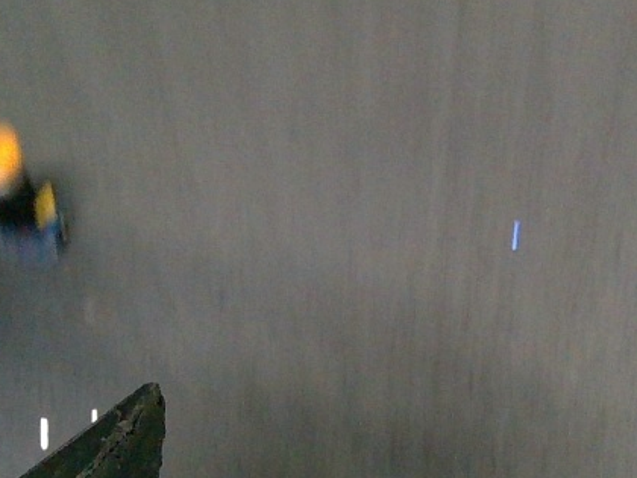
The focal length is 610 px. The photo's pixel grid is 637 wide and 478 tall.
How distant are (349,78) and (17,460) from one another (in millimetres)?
278

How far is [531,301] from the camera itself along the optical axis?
0.29 metres

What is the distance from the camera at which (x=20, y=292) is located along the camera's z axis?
32.0 centimetres

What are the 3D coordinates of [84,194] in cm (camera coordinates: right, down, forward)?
(-13.0, -2.4, 35.0)

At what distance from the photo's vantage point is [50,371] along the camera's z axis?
29.5cm

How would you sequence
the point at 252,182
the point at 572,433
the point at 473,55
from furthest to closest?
the point at 473,55 → the point at 252,182 → the point at 572,433

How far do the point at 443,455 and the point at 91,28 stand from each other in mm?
366

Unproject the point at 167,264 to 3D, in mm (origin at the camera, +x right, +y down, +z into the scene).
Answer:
(-78, 14, 321)

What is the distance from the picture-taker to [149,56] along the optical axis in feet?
1.36

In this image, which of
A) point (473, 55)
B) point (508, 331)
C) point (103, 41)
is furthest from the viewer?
point (103, 41)

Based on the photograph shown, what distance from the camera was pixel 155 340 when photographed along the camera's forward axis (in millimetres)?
299

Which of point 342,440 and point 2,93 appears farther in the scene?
point 2,93

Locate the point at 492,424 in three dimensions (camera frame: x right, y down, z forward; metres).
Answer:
(0.078, 0.083, 0.261)

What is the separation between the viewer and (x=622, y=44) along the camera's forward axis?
38.7cm

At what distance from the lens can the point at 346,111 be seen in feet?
1.22

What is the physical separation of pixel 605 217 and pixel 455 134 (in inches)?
3.86

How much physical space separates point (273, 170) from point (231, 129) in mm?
43

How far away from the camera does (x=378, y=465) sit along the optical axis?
25.6 centimetres

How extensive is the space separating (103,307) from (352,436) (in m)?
0.14

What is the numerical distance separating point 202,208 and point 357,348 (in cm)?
11.9

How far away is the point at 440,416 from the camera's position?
0.27m

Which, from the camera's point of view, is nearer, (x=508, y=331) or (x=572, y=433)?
(x=572, y=433)

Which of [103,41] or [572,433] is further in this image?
[103,41]
